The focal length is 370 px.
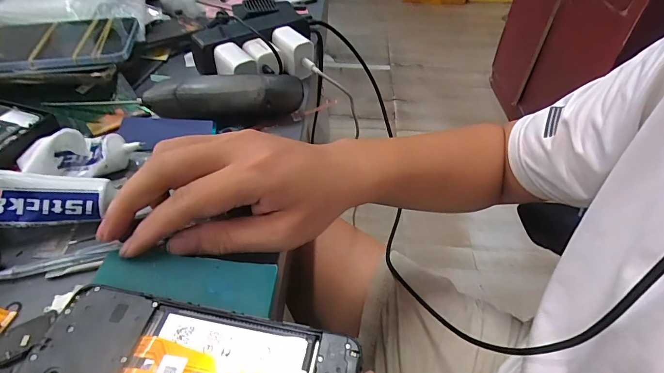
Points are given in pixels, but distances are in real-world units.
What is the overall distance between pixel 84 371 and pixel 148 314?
1.39 inches

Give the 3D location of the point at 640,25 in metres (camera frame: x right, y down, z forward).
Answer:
(0.756, -0.394, 0.915)

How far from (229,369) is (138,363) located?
0.04 metres

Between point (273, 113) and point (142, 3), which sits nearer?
point (273, 113)

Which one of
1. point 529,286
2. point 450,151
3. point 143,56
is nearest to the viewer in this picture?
point 450,151

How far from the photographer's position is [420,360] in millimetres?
424

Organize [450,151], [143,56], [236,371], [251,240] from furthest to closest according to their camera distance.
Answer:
[143,56] > [450,151] > [251,240] > [236,371]

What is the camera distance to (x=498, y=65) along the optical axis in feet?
5.66

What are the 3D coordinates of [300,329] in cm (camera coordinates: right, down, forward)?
(-1.7, 7.5, 19.7)

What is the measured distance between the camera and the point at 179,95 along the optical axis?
34.2 cm

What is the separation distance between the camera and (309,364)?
0.18 metres

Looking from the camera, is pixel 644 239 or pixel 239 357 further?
pixel 644 239

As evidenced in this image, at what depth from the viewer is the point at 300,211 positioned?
235mm

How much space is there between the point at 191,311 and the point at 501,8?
100.87 inches

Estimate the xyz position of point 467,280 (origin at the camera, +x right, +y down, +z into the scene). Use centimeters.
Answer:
(40.1, 27.8, 110.3)

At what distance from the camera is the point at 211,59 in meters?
0.39

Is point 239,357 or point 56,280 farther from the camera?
point 56,280

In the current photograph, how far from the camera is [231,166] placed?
226 mm

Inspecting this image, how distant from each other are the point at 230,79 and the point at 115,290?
21.7cm

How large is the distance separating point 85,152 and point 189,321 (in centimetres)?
19.6

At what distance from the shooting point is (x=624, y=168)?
0.27 m

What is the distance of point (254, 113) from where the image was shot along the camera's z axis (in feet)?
1.16

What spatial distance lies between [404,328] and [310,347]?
11.28 inches
